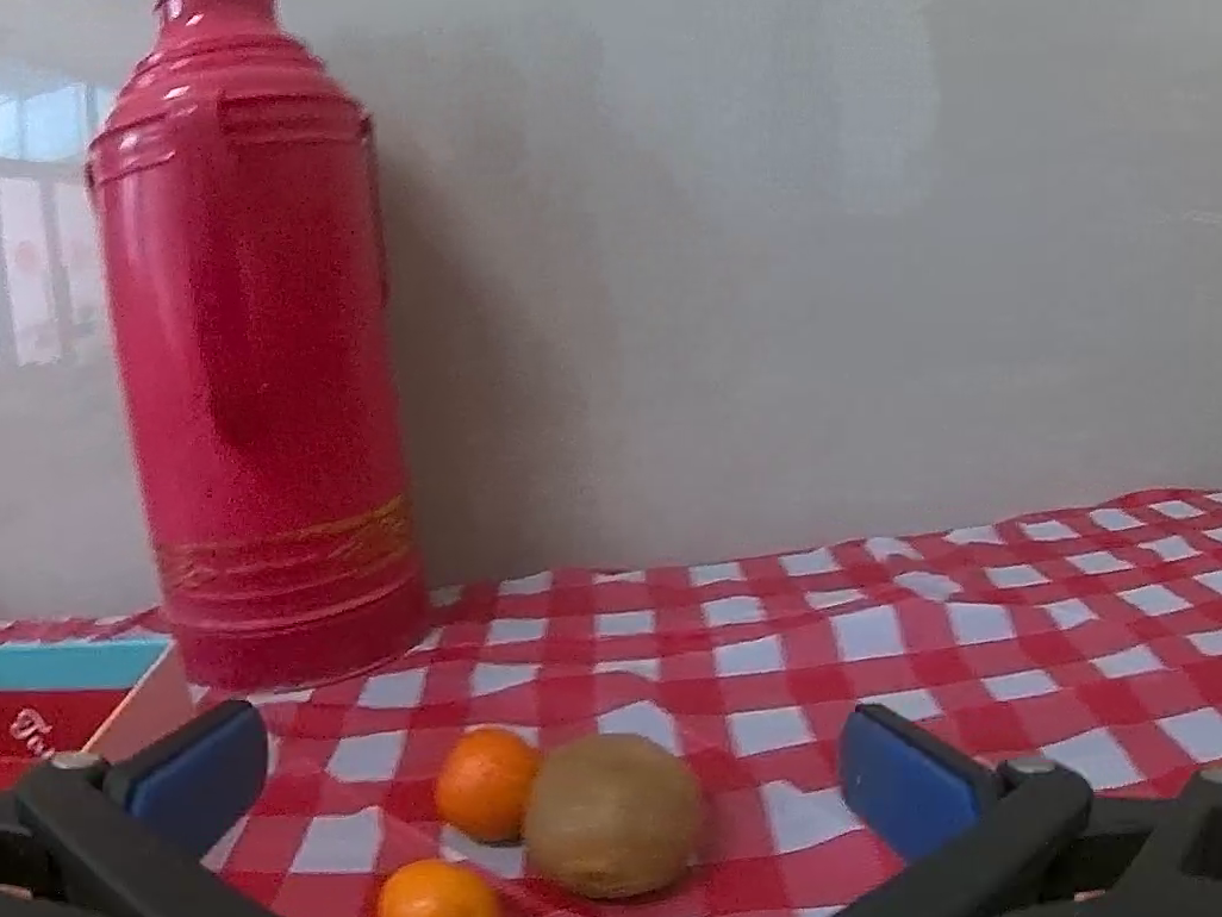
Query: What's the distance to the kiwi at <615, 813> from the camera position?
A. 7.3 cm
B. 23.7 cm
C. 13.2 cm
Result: B
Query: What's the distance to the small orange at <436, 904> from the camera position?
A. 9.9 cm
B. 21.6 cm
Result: B
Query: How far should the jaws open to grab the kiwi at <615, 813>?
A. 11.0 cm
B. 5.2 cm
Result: B
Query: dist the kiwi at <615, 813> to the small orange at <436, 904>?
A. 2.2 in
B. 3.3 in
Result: A
